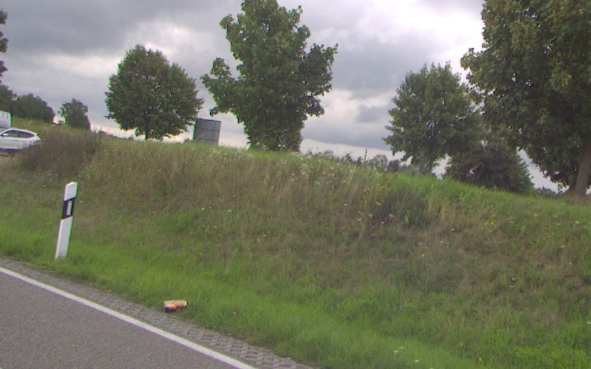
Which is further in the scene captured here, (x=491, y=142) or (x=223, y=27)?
(x=491, y=142)

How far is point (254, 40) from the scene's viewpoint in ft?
69.7

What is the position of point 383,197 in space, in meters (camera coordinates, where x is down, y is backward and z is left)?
(0.20, -9.75, -1.40)

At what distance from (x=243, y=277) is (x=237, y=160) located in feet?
15.9

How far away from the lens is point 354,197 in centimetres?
1054

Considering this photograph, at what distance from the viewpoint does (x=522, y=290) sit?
7.10 m

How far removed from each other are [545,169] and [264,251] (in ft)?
99.9

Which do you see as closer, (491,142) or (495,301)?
(495,301)

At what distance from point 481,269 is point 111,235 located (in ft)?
22.2

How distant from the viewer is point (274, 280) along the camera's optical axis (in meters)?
8.69

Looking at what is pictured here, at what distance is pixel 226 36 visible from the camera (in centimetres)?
2290

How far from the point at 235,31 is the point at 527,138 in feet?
33.6

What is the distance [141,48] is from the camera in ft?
214

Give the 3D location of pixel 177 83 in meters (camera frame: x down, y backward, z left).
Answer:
(-9.52, -63.85, 11.37)

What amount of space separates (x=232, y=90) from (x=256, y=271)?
13325 millimetres

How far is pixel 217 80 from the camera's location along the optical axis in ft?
70.6

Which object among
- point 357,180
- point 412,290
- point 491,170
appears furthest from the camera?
point 491,170

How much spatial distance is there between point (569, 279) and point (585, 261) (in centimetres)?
35

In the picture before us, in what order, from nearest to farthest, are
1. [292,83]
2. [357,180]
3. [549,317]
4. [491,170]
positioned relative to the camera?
[549,317]
[357,180]
[292,83]
[491,170]

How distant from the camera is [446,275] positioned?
7.90m

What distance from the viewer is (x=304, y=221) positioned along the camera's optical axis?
34.3 ft

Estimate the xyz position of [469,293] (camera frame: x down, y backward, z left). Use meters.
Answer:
(1.30, -7.42, -2.14)
